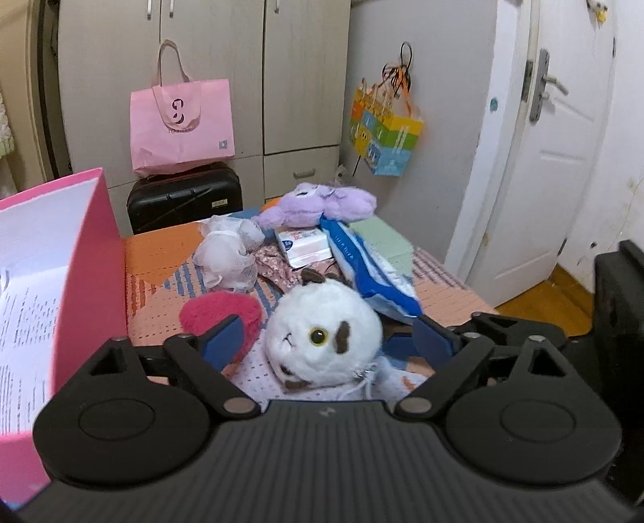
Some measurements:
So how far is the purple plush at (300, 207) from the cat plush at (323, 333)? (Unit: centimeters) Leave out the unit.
15.4
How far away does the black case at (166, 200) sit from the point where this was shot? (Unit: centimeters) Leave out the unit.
74.9
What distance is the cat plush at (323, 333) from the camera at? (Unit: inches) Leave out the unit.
6.7
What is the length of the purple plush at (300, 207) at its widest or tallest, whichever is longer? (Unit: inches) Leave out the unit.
4.3
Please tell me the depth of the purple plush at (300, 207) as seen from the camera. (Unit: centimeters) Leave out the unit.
29.4
